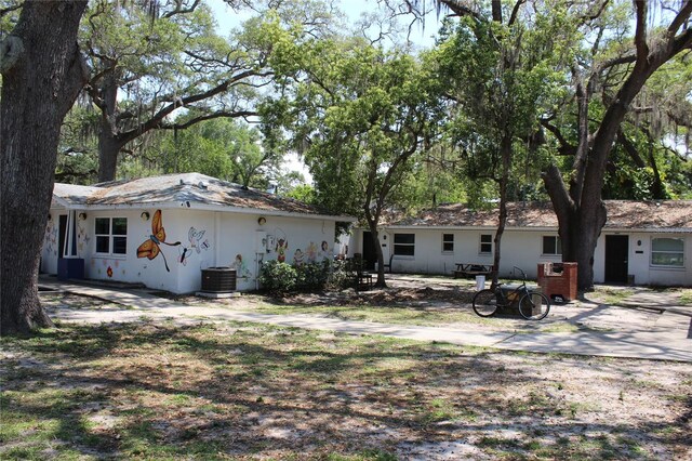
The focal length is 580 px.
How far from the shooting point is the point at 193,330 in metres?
10.4

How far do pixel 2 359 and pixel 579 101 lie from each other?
64.6ft

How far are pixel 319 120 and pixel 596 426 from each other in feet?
50.3

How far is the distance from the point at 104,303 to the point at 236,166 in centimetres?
3196

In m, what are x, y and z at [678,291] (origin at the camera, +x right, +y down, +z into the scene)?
(12.77, 2.35, 22.19)

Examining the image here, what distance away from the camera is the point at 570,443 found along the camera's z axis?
15.9 ft

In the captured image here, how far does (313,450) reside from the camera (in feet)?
14.9

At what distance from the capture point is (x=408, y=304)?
1675 centimetres

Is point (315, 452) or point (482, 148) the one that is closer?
point (315, 452)

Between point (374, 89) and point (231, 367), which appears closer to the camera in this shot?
point (231, 367)

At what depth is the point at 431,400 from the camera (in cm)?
607

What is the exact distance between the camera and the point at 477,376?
7.30 m

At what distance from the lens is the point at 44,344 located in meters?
8.20

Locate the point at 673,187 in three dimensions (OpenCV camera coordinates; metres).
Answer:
(19.01, -2.48, 33.56)

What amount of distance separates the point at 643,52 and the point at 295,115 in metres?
11.2

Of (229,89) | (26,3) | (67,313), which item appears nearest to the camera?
(26,3)

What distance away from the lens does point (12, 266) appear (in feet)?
28.3

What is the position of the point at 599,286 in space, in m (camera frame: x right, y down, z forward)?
(10.54, 2.31, 24.00)

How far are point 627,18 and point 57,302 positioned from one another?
2431 centimetres

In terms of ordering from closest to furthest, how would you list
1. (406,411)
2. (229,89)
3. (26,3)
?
(406,411) < (26,3) < (229,89)

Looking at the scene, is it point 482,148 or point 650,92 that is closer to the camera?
point 482,148

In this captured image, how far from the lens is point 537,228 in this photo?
27.0m

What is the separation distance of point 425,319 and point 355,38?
13547mm
